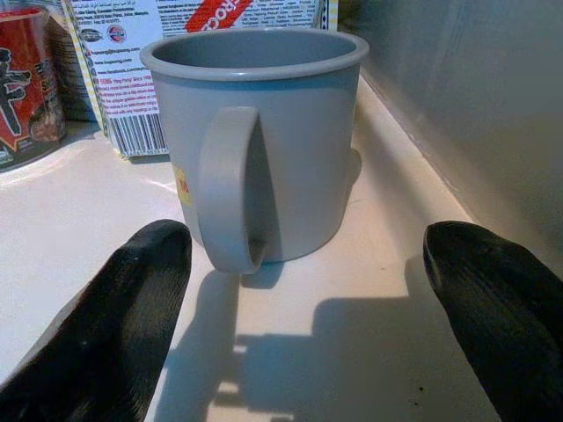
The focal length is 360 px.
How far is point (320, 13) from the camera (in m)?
0.18
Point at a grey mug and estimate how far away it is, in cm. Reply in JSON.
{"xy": [264, 132], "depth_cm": 10.9}
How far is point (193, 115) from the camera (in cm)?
11.3
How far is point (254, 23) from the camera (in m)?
0.18
